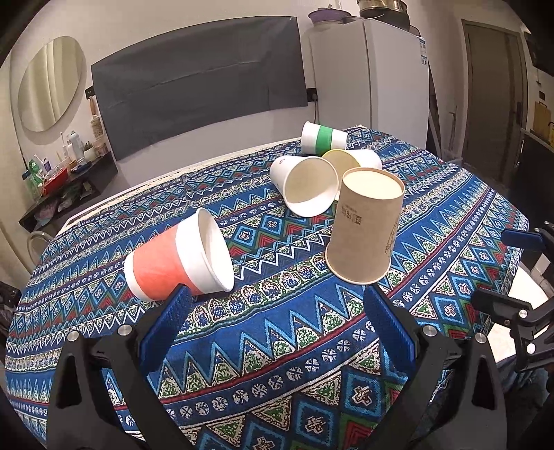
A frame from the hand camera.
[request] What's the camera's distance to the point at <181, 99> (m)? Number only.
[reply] 0.876
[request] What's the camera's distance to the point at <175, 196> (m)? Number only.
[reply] 0.374
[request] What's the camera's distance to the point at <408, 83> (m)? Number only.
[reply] 0.719
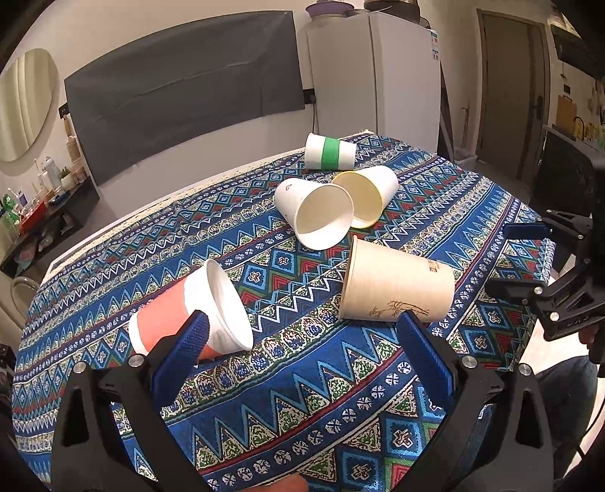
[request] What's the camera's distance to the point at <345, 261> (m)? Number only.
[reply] 0.249
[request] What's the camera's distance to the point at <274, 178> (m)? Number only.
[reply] 0.435
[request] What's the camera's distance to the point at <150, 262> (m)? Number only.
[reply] 0.285
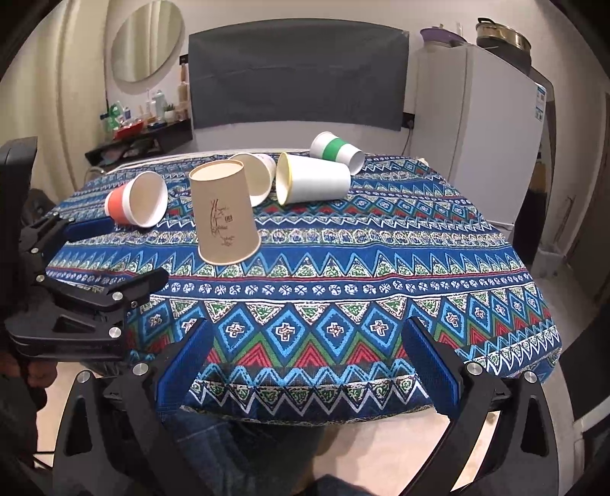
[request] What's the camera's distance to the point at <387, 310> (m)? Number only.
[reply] 0.184
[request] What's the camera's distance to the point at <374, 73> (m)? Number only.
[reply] 0.891
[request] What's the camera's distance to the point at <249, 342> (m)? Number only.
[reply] 0.156
